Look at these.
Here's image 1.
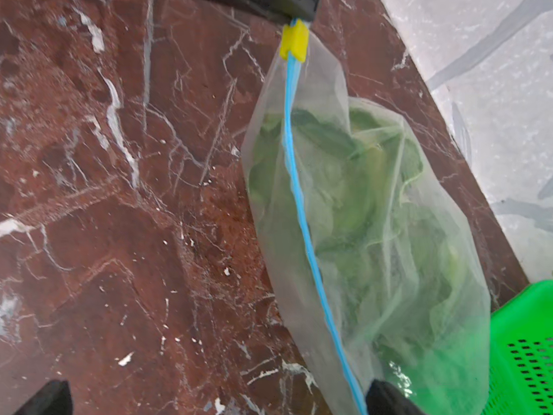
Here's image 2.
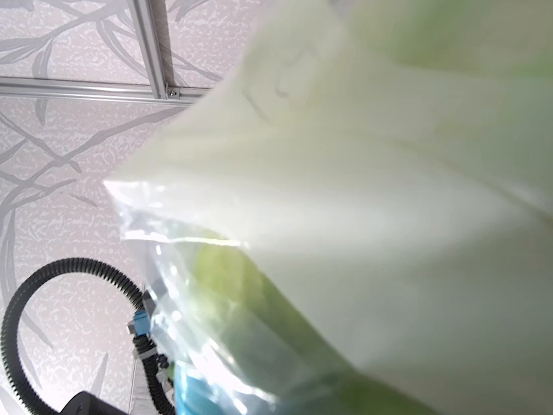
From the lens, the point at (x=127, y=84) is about 0.76 meters away.
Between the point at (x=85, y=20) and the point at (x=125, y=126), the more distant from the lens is the point at (x=125, y=126).
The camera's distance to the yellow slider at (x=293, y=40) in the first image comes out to 0.14 meters.
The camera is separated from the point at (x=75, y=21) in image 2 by 0.56 meters.
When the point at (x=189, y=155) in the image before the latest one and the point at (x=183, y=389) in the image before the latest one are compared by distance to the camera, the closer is the point at (x=183, y=389) in the image before the latest one.
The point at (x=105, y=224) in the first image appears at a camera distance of 0.28 meters.
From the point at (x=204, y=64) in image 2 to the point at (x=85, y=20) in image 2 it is 0.24 meters.
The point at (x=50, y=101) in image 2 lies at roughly 0.74 meters from the camera.
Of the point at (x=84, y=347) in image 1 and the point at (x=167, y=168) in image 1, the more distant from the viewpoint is the point at (x=167, y=168) in image 1.
